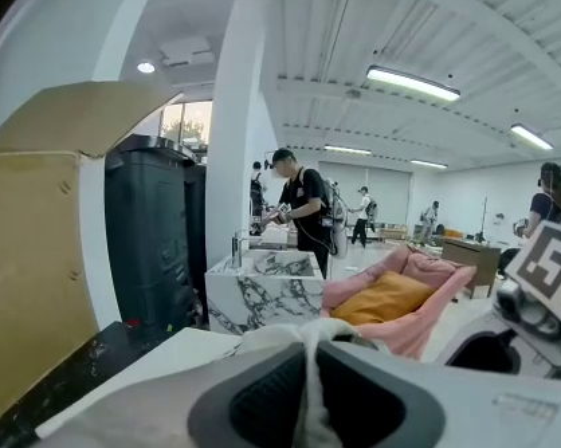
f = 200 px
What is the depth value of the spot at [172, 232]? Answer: ~0.907 meters
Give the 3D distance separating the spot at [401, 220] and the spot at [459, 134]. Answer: ~2.071 meters
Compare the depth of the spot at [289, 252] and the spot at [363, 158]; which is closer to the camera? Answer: the spot at [289, 252]
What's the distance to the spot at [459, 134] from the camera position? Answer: ~2.614 meters
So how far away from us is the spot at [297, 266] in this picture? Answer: ~1.104 meters
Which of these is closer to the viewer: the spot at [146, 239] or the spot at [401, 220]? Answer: the spot at [146, 239]
